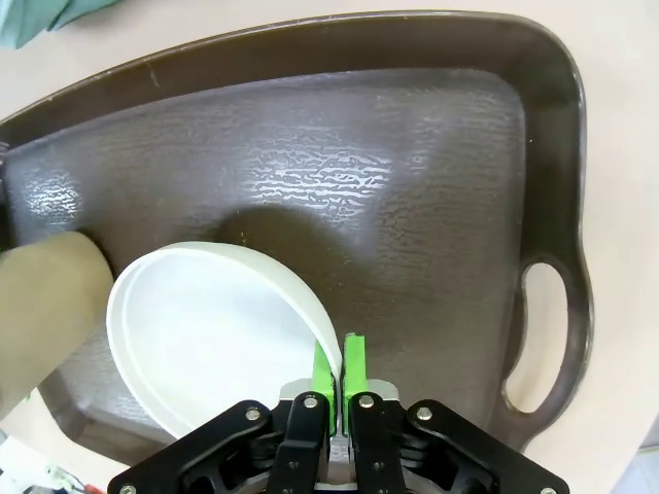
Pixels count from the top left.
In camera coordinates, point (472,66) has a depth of 5.3 inches.
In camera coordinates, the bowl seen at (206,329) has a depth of 6.5 inches.
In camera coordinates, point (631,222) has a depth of 5.7 inches.
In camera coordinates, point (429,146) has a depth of 6.0 inches.
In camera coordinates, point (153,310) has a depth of 6.2 inches.
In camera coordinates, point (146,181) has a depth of 7.0 inches.
